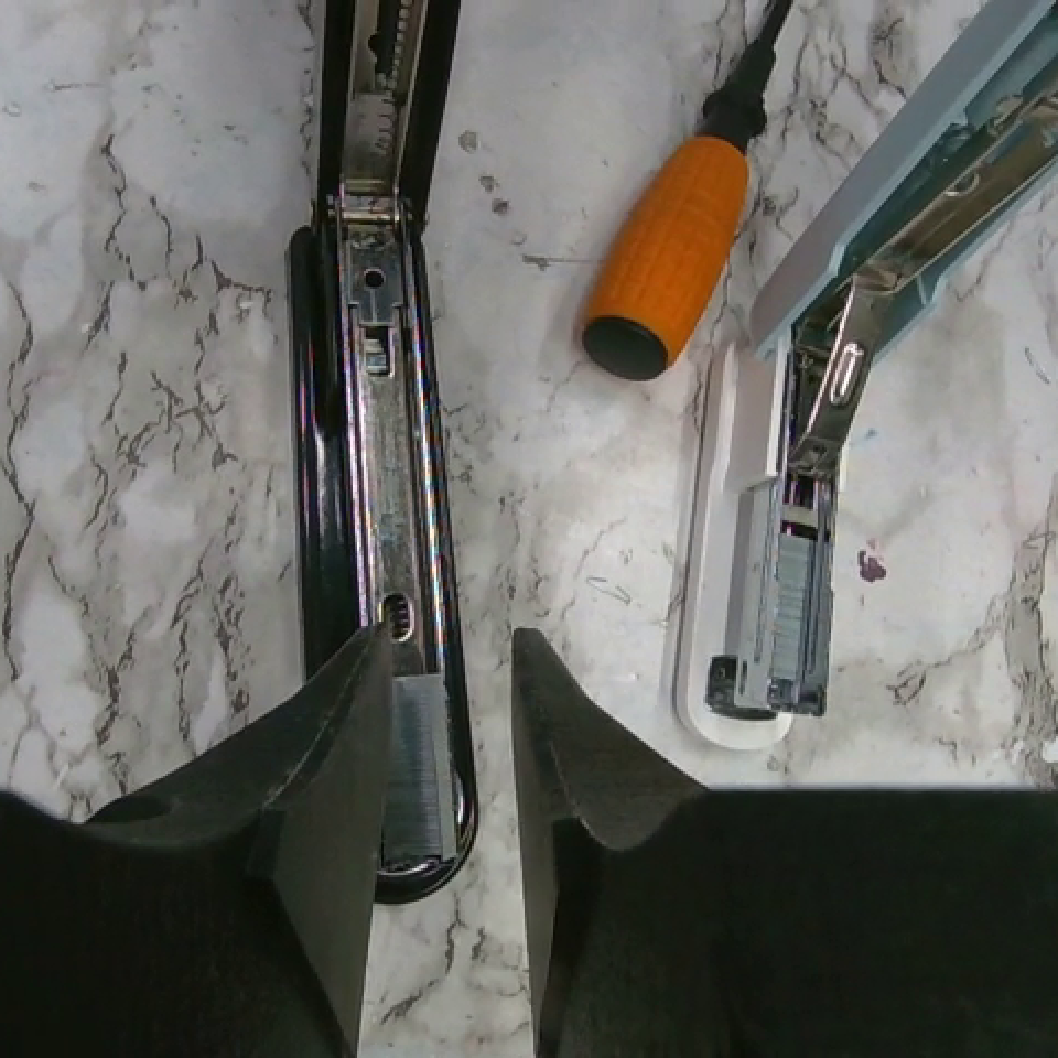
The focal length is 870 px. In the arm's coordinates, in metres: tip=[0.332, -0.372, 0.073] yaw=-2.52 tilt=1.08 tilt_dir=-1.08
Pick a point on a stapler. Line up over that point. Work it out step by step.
Stapler: at (1034, 78)
Spot straight below the gripper: (427, 656)
Offset right in the picture ≈ 0.093 m
Offset up in the picture ≈ 0.095 m
Picture right, in the arm's axes = (cos(yaw), sin(yaw)) = (cos(-2.52), sin(-2.52)) = (-0.813, -0.582)
Picture up, in the arm's axes = (-sin(yaw), cos(yaw)) = (0.582, -0.813)
Move = offset right * picture right + offset up * picture up = 0.093 * (-0.813, -0.582) + 0.095 * (0.582, -0.813) = (-0.020, -0.131) m
Target = tip + move = (0.332, -0.372) + (-0.020, -0.131) = (0.312, -0.503) m
Distance to move = sqrt((-0.020)^2 + (-0.131)^2) = 0.133 m
Already lined up (within 0.02 m)? 0.133 >= 0.02, so no
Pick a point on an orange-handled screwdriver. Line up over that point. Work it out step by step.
Orange-handled screwdriver: at (666, 263)
Spot straight below the gripper: (427, 656)
Offset right in the picture ≈ 0.055 m
Offset up in the picture ≈ 0.091 m
Picture right, in the arm's axes = (cos(yaw), sin(yaw)) = (cos(-2.52), sin(-2.52)) = (-0.813, -0.582)
Picture up, in the arm's axes = (-sin(yaw), cos(yaw)) = (0.582, -0.813)
Move = offset right * picture right + offset up * picture up = 0.055 * (-0.813, -0.582) + 0.091 * (0.582, -0.813) = (0.008, -0.106) m
Target = tip + move = (0.332, -0.372) + (0.008, -0.106) = (0.340, -0.478) m
Distance to move = sqrt(0.008^2 + (-0.106)^2) = 0.106 m
Already lined up (within 0.02 m)? 0.106 >= 0.02, so no
